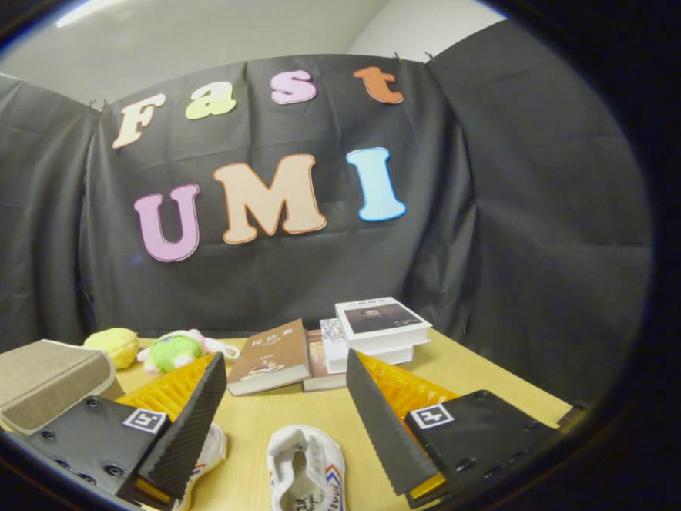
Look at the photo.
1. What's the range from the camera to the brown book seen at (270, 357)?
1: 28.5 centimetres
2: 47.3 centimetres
2
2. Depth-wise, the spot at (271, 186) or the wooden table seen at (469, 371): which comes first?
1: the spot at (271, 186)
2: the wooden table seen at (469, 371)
2
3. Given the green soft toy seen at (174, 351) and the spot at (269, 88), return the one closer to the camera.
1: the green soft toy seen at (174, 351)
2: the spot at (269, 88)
1
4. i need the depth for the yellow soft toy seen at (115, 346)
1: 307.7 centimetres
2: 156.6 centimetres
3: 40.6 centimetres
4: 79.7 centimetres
3
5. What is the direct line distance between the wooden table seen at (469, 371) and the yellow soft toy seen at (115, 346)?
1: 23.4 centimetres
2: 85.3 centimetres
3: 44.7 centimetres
2
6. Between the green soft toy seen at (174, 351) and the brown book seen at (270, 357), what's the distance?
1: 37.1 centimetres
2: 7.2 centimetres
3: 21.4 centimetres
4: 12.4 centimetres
3
